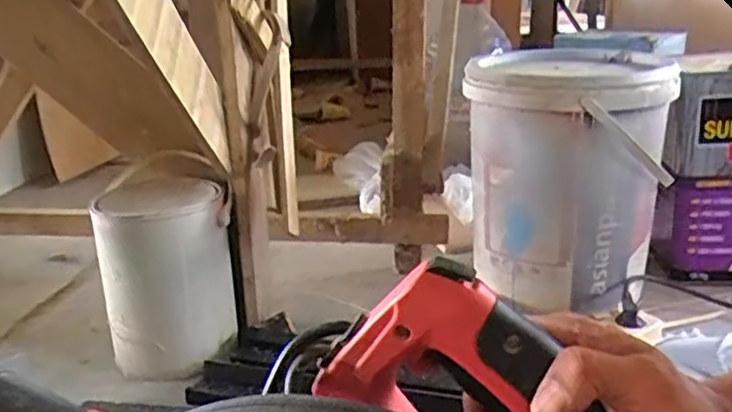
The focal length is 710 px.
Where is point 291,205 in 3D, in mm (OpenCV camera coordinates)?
(-96, -1, 914)

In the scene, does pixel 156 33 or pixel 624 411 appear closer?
pixel 624 411

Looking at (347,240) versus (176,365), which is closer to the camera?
(176,365)

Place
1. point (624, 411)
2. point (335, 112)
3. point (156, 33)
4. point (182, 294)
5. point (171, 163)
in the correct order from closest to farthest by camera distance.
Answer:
point (624, 411) < point (156, 33) < point (182, 294) < point (171, 163) < point (335, 112)

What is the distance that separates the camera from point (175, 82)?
0.77 m

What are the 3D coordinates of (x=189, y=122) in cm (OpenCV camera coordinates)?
(-21.1, -10.0, 85.1)

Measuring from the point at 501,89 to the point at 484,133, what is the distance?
0.285ft

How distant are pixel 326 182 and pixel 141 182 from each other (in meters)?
0.62

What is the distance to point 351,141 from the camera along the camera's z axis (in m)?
2.12

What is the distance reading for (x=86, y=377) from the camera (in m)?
0.96

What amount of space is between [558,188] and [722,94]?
30.1 centimetres

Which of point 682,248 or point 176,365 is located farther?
point 682,248

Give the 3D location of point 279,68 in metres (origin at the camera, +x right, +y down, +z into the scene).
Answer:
(-0.108, -0.173, 0.892)

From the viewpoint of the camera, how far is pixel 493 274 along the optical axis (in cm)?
107.0

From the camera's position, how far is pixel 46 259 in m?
1.29

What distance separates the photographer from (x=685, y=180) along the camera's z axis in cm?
107.5

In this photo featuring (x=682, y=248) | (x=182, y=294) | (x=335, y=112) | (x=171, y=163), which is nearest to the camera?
(x=182, y=294)

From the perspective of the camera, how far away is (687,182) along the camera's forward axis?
3.526ft

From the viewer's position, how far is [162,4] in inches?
28.28

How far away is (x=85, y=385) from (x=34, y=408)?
66.9 cm

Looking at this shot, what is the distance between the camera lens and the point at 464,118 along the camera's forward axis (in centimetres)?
161.4

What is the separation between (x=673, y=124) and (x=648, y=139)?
13.4cm

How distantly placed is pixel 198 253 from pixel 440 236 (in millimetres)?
395
